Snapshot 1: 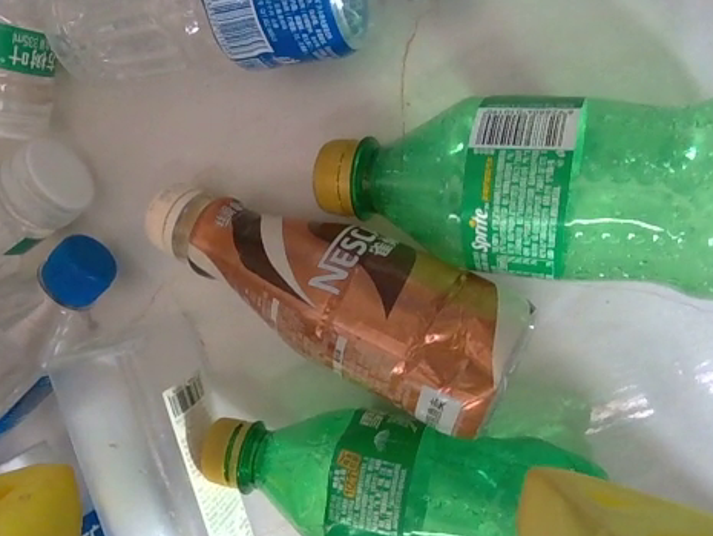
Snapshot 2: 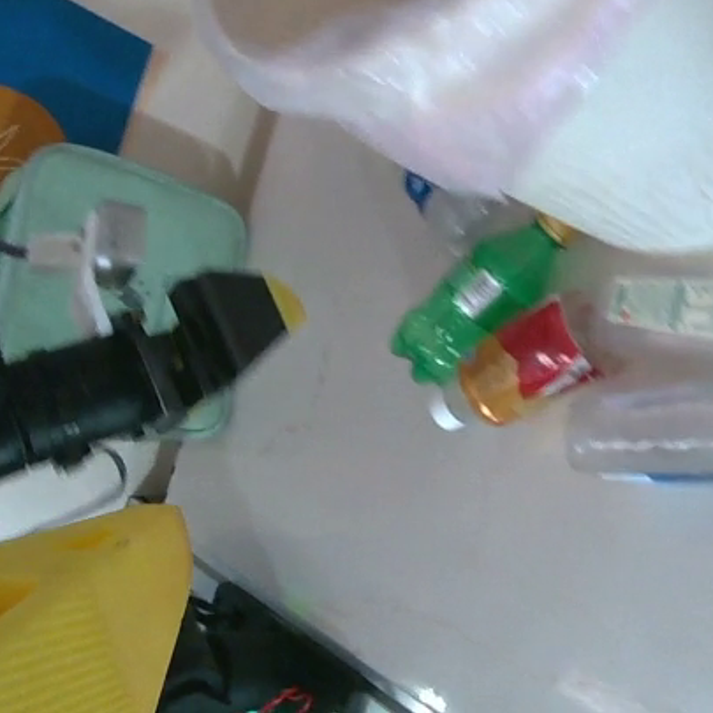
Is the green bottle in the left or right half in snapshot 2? Right
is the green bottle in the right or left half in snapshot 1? Right
